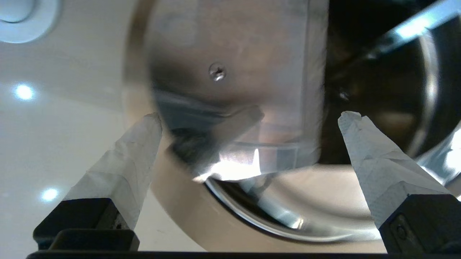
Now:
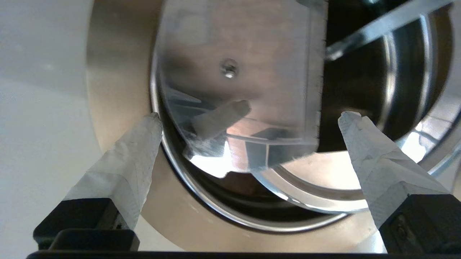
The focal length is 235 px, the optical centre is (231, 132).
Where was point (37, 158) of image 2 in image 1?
[84, 159]
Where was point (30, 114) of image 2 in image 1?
[80, 123]
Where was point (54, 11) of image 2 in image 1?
[100, 38]
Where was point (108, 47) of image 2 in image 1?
[140, 64]
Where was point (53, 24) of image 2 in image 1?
[98, 48]
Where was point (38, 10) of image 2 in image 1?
[88, 39]
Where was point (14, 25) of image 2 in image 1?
[72, 52]
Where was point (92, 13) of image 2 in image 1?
[127, 37]
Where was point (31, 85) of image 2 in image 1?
[81, 98]
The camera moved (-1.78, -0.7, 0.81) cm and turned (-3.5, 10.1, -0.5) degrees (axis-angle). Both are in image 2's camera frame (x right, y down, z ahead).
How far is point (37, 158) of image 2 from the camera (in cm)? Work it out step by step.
In image 1: (84, 159)
Lens distortion: small
Corrected for the turn = (84, 159) rotated by (3.5, -10.1, 0.5) degrees = (19, 146)
Shift in x = 19 - 37 = -18 px
Pixels from centre = 19 - 231 = -212 px
Depth = (focal length * move right - pixels from centre * move ahead) / shift = (235 * (-1.78) - (-212) * 0.81) / (-18) = (-418.3 - (-171.72)) / (-18) = -246.58 / (-18) = 13.7 cm
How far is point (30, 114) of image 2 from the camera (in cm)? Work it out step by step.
In image 1: (80, 123)
Lens distortion: small
Corrected for the turn = (80, 123) rotated by (3.5, -10.1, 0.5) degrees = (12, 104)
Shift in x = 12 - 30 = -18 px
Pixels from centre = 12 - 231 = -219 px
Depth = (focal length * move right - pixels from centre * move ahead) / shift = (235 * (-1.78) - (-219) * 0.81) / (-18) = (-418.3 - (-177.39)) / (-18) = -240.91 / (-18) = 13.4 cm
